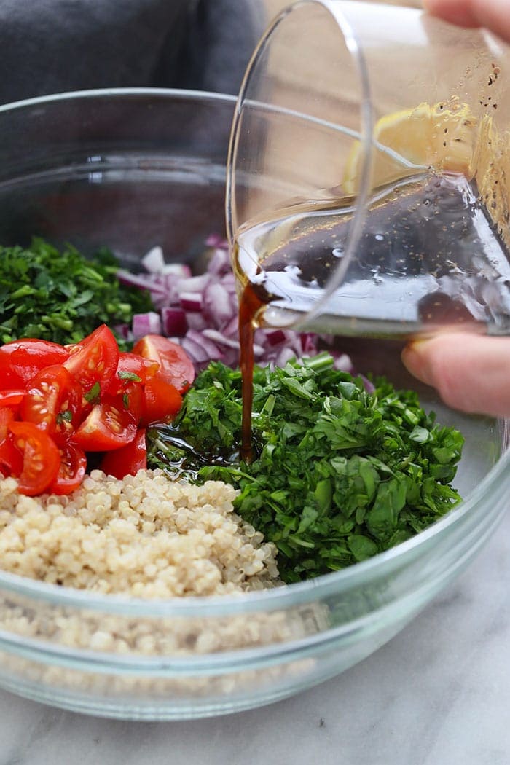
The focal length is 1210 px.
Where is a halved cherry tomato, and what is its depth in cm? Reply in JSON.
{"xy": [53, 402], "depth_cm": 42.1}
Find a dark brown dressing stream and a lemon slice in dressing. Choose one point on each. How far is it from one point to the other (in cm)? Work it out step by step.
Dark brown dressing stream: pixel (247, 362), depth ≈ 43.4 cm
Lemon slice in dressing: pixel (417, 143), depth ≈ 42.0 cm
Difference in the image plane ≈ 9.6 cm
Depth difference = 43.4 - 42.0 = 1.4 cm
Distance = sqrt(difference in the image plane^2 + depth difference^2) = sqrt(9.6^2 + 1.4^2) = 9.7 cm
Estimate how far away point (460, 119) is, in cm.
41.6
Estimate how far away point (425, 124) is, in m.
0.42
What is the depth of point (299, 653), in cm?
36.6
